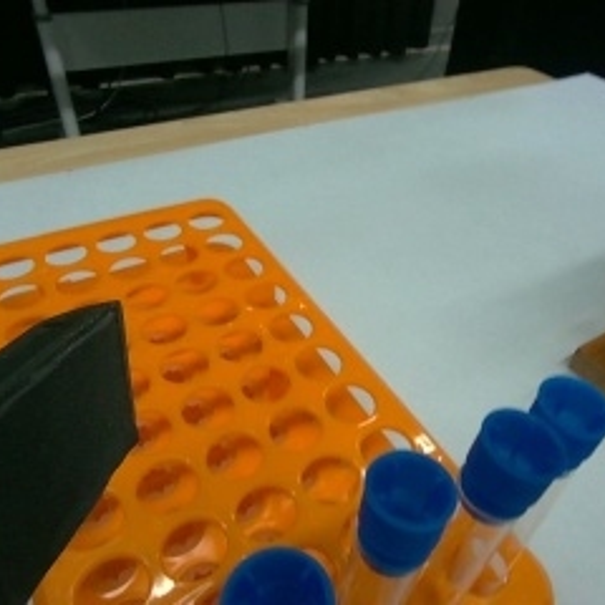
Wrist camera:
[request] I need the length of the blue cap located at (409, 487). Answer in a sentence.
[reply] The longest side of the blue cap located at (409, 487) is approximately 2.2 centimetres.
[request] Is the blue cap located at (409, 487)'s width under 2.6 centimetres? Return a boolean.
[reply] true
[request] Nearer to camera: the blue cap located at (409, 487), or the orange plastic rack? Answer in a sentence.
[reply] Of the blue cap located at (409, 487) and the orange plastic rack, the lower depth value goes to the blue cap.
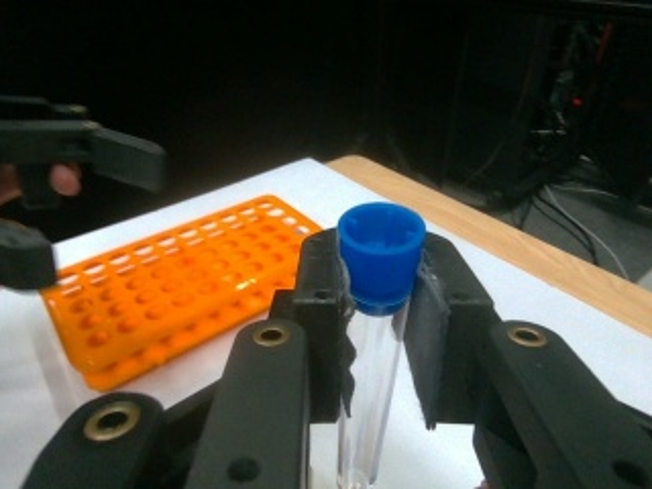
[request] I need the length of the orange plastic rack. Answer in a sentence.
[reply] The longest side of the orange plastic rack is approximately 23.8 centimetres.
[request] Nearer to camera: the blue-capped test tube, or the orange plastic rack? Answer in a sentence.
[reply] Of the blue-capped test tube and the orange plastic rack, the lower depth value goes to the blue-capped test tube.
